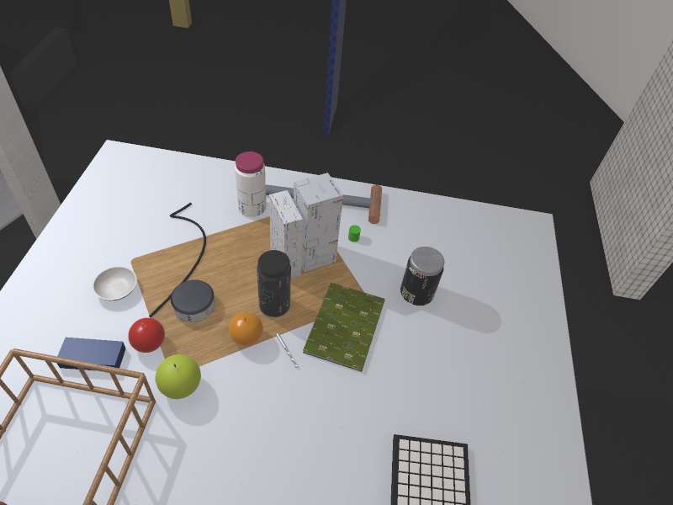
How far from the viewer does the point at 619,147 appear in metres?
2.470

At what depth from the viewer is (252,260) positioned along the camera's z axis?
1200mm

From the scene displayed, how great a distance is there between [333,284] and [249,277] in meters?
0.181

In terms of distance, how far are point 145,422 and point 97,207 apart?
56.3cm

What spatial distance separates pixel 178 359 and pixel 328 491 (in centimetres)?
33.9

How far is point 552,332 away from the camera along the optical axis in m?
1.137

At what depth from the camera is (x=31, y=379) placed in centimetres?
97.5

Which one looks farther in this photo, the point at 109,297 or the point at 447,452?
the point at 109,297

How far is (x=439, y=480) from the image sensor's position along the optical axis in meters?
0.909

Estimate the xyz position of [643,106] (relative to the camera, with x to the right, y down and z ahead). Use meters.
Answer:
(1.299, -0.617, 2.304)

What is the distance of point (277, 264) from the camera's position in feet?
3.324

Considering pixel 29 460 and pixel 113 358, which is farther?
pixel 113 358

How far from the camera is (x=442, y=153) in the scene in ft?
9.214

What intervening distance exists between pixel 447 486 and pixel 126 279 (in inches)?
29.23

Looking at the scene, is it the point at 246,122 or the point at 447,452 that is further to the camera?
the point at 246,122

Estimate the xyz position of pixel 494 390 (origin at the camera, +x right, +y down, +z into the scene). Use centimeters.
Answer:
(30.1, 26.4, 104.1)

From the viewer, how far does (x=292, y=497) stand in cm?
89.0
